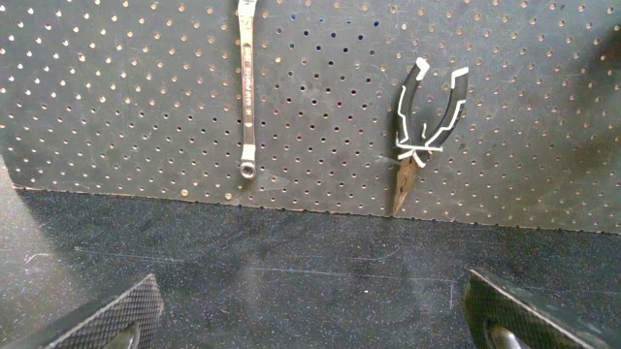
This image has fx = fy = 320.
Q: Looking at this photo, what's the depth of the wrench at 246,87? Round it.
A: Approx. 31 centimeters.
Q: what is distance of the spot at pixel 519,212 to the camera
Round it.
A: Approx. 37 centimeters.
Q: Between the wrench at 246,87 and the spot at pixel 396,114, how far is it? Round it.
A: Approx. 15 centimeters.
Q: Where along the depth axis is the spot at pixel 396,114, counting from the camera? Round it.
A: Approx. 33 centimeters.
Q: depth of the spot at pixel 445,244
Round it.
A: Approx. 34 centimeters.
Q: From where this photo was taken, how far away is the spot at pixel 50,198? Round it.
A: Approx. 37 centimeters.
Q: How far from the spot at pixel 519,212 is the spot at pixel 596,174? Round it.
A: Approx. 9 centimeters.
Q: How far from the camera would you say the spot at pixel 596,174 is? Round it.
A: Approx. 34 centimeters.
